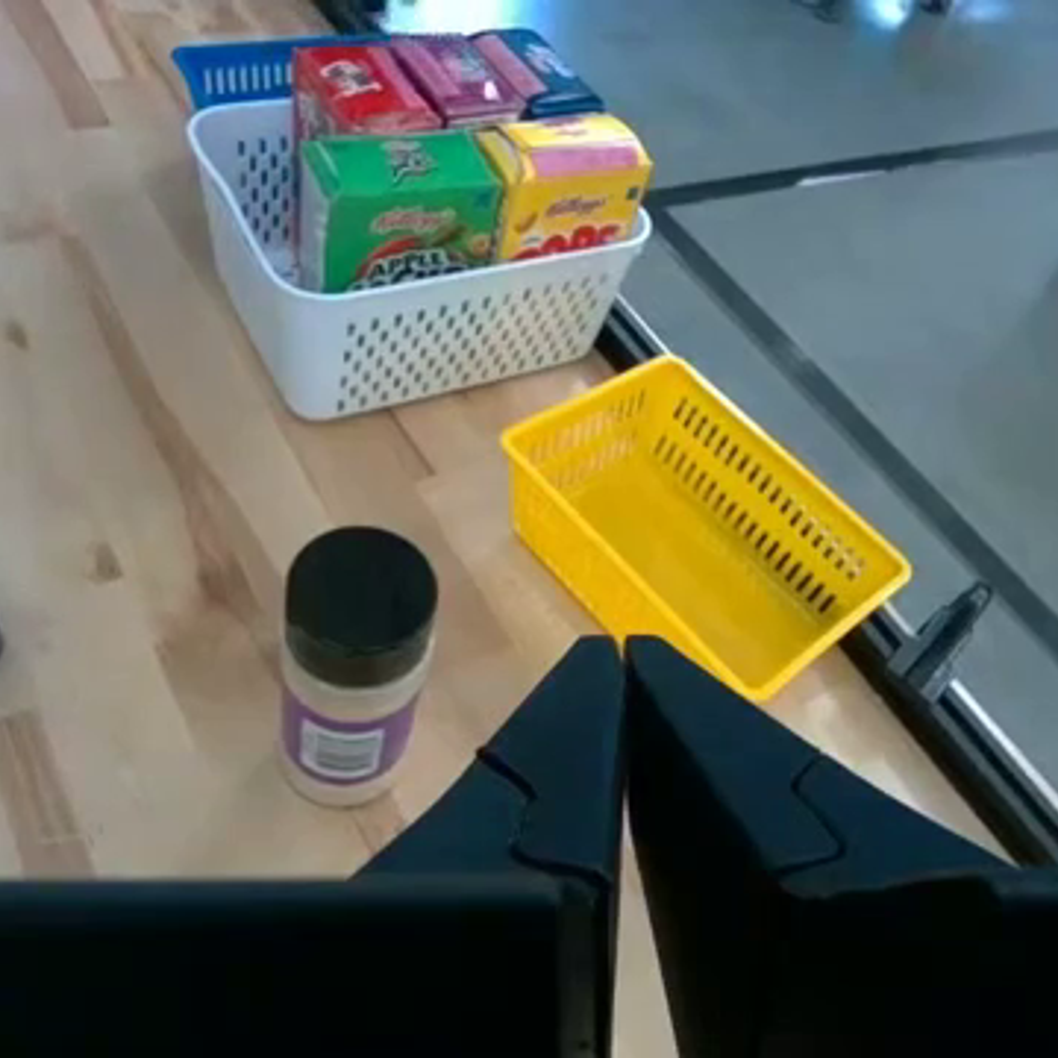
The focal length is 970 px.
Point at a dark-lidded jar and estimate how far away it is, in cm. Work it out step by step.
Location: (362, 586)
Edges: (282, 661), (426, 670)
Size in the image = sqrt((426 - 282)**2 + (670 - 661)**2) = 144 px
Real size ~ 4.4 cm
Depth = focal length * real size / size in the image = 970 * 4.4 / 144 = 29.6 cm
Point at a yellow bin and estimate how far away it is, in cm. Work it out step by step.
Location: (715, 556)
Edges: (553, 408), (820, 651)
Size in the image = sqrt((820 - 553)**2 + (651 - 408)**2) = 361 px
Real size ~ 16.2 cm
Depth = focal length * real size / size in the image = 970 * 16.2 / 361 = 43.5 cm
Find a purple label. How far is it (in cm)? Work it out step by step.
Location: (342, 750)
Edges: (282, 737), (406, 739)
Size in the image = sqrt((406 - 282)**2 + (739 - 737)**2) = 124 px
Real size ~ 4.2 cm
Depth = focal length * real size / size in the image = 970 * 4.2 / 124 = 32.9 cm
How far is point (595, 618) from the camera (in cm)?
42.3
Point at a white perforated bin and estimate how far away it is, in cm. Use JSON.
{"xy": [383, 348], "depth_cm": 42.5}
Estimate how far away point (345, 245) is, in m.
0.384
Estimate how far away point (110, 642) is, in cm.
36.9
